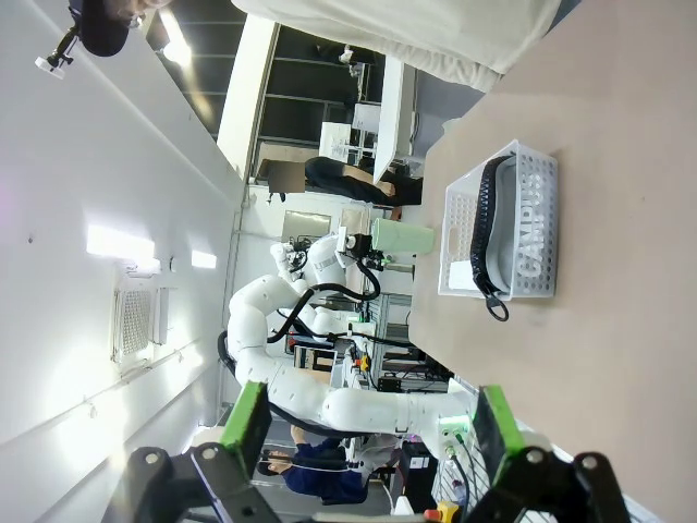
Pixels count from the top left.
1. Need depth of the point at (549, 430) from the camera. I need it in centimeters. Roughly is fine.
54 cm
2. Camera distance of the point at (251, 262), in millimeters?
6509 mm
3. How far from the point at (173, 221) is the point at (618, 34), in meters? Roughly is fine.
5.08 m
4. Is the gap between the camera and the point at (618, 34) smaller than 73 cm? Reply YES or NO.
YES
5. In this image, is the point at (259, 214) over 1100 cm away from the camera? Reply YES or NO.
NO
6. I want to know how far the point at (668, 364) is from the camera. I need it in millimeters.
289 mm
